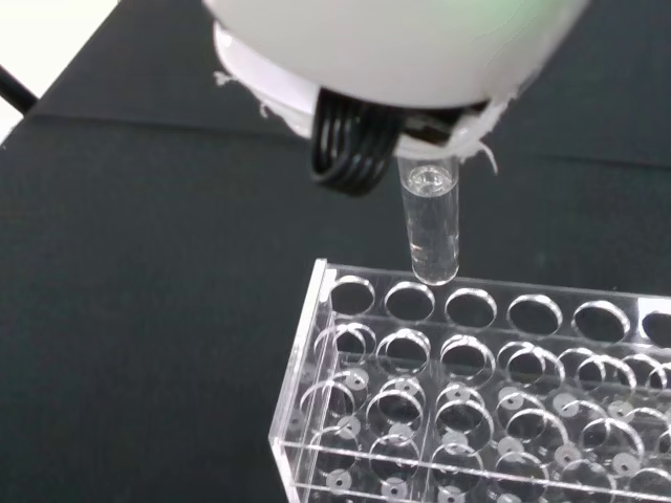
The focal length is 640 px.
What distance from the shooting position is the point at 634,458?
274 millimetres

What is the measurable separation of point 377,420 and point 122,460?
118 millimetres

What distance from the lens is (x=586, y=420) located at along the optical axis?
28.5 centimetres

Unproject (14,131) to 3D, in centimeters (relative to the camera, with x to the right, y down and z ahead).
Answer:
(-22.9, -8.6, 45.7)

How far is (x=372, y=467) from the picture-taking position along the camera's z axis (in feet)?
0.923

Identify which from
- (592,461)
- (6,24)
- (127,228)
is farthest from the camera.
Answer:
(6,24)

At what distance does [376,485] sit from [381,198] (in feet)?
0.589

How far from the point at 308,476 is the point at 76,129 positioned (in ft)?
1.012

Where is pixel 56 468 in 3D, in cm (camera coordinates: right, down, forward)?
(-12.8, 9.8, 29.3)

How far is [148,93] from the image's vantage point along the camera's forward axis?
0.480 metres

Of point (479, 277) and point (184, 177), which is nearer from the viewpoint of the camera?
point (479, 277)

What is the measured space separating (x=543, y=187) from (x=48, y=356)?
0.297 meters

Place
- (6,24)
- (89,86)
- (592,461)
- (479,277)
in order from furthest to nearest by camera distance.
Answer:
(6,24), (89,86), (479,277), (592,461)

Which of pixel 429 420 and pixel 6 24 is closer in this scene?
pixel 429 420

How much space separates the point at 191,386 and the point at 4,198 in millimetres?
197

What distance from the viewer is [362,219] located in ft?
1.262

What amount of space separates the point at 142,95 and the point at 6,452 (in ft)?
0.905

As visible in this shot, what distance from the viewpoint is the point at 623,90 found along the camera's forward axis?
453 millimetres

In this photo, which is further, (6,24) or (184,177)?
(6,24)

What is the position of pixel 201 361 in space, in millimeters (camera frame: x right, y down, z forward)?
(-69, 55, 326)

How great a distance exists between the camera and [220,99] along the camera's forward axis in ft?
1.547

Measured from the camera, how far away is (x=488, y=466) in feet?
0.905

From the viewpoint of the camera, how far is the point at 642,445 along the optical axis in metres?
0.278
